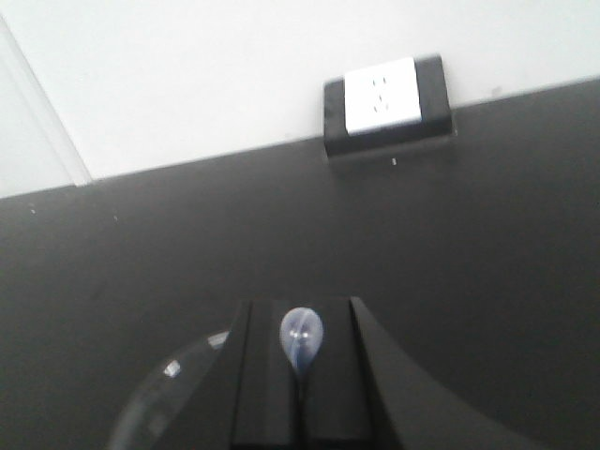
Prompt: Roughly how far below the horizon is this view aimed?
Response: 30°

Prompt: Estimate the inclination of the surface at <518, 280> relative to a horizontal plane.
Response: 0°

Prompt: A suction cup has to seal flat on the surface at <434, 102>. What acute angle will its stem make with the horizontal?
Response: 57°

